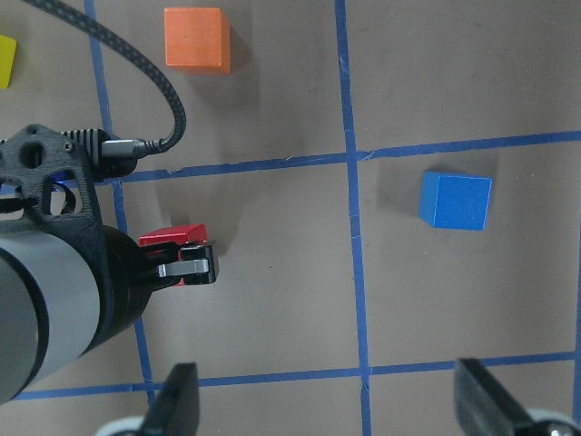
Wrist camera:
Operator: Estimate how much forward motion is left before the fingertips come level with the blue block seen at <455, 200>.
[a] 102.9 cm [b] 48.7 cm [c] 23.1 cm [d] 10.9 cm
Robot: [c]
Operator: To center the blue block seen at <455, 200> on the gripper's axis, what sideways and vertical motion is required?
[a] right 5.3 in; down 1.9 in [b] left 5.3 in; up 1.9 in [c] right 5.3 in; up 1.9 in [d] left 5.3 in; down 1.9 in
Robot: [c]
